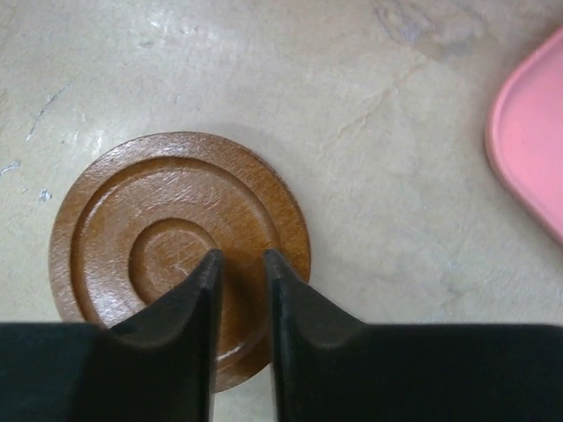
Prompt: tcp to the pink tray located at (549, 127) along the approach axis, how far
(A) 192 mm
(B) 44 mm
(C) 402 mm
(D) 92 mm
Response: B

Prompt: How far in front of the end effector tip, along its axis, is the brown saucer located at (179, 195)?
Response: 27 mm

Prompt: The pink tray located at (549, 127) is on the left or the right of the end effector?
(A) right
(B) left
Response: A

